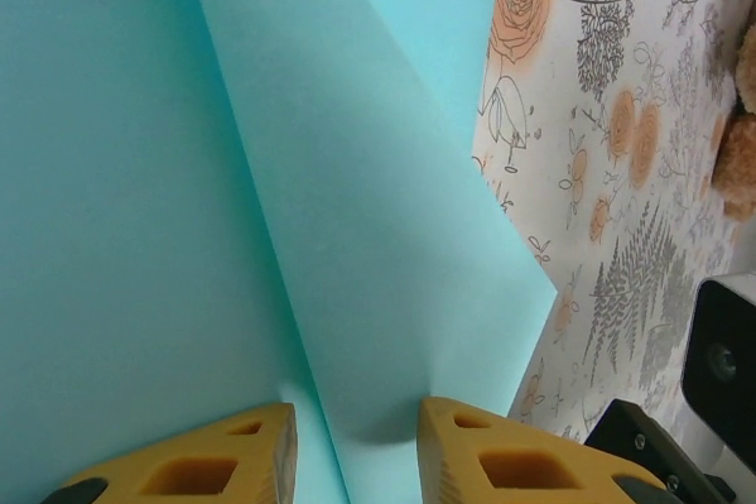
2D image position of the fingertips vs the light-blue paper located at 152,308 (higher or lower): lower
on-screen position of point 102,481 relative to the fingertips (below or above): below
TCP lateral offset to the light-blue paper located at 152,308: 1.2 inches to the left
